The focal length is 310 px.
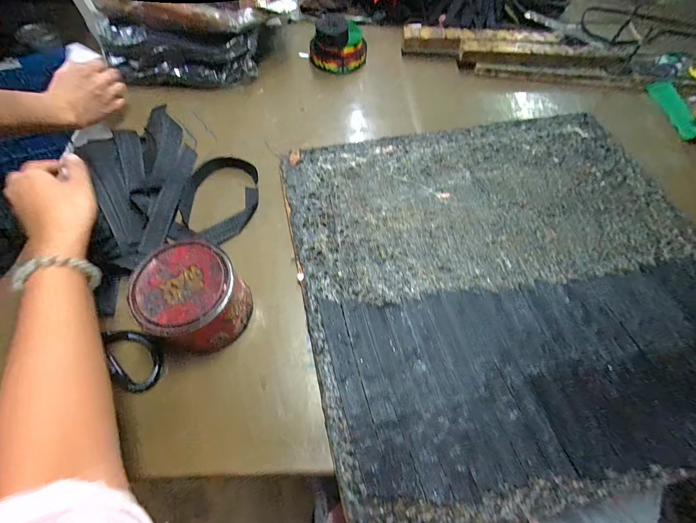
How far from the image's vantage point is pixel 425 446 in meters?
0.320

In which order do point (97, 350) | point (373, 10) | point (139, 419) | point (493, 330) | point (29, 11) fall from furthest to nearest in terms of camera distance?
point (29, 11) → point (373, 10) → point (493, 330) → point (139, 419) → point (97, 350)

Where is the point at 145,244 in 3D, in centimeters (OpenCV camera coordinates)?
(-27.4, -2.3, 42.2)

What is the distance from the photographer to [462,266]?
0.422m

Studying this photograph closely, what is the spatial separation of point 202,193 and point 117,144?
0.506 feet

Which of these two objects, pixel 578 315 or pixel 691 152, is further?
pixel 691 152

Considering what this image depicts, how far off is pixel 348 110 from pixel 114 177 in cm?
39.7

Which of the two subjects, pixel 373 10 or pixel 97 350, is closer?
pixel 97 350

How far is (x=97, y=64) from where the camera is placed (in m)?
0.492

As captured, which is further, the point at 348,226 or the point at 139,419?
the point at 348,226

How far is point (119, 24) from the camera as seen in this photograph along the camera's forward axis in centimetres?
54.0

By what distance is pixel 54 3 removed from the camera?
1.222 m

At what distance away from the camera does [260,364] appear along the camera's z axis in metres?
0.365

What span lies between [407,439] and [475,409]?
81mm

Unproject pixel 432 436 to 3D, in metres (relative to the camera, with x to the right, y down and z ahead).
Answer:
(0.088, 0.182, 0.324)

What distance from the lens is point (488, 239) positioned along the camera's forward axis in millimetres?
445

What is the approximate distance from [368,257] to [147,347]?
0.950 feet

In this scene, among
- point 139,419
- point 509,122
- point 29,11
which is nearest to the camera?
point 139,419

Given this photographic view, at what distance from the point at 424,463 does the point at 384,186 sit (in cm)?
36.6

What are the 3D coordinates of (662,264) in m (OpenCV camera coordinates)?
(0.437, 0.004, 0.432)

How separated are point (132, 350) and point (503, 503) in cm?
42.7

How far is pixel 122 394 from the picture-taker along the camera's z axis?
0.332 m

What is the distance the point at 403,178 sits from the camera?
1.636ft
